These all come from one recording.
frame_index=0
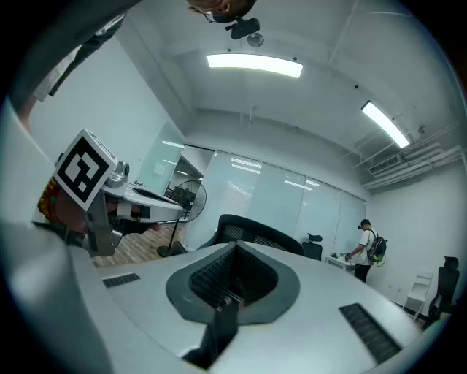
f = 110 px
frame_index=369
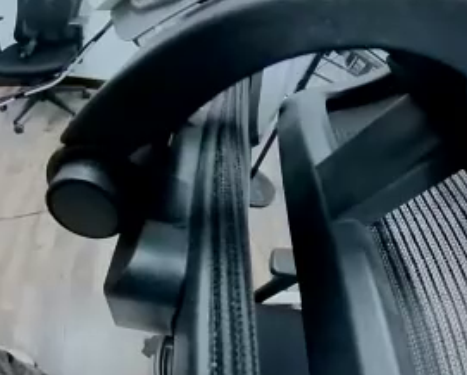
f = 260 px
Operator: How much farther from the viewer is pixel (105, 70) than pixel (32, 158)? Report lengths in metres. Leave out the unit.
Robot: 0.59
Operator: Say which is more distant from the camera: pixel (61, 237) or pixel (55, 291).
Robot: pixel (61, 237)
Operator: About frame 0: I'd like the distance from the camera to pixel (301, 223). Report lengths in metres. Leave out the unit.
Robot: 2.04
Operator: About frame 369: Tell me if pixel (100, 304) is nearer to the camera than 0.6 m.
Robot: No
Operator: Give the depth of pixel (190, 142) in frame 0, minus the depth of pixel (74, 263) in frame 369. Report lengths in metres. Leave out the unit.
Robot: 1.51
